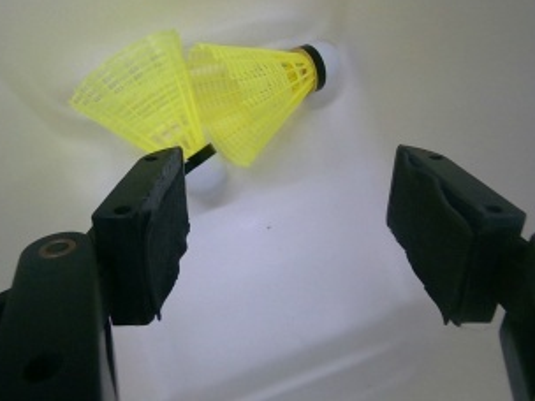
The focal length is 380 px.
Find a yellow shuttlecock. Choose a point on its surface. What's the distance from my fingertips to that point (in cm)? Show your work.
Where the fingertips would meet: at (279, 173), depth ~ 10.8 cm
Yellow shuttlecock: at (134, 95), depth ~ 17.4 cm
Ahead = object depth - fingertip depth = 17.4 - 10.8 = 6.6 cm
Right of the fingertips ~ -6.3 cm
Down from the fingertips ~ -3.8 cm
Distance = sqrt(ahead**2 + right**2 + down**2) = sqrt(6.6**2 + (-6.3)**2 + (-3.8)**2) = 9.9 cm
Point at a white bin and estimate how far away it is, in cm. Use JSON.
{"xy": [238, 338], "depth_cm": 21.2}
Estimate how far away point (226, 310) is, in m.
0.213
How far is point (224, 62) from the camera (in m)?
0.169
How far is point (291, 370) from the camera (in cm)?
21.0
